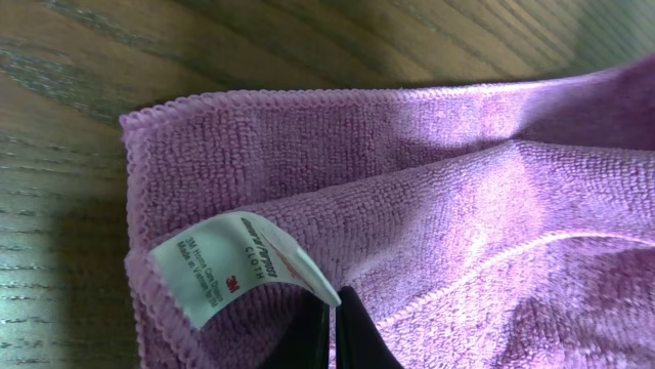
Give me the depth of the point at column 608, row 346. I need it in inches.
Roughly 6.3 inches.
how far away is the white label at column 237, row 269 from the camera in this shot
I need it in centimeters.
Close to 8.1 centimeters.
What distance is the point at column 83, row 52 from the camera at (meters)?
About 0.073 meters.
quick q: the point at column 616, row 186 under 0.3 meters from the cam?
Yes
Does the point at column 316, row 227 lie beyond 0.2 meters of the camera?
No
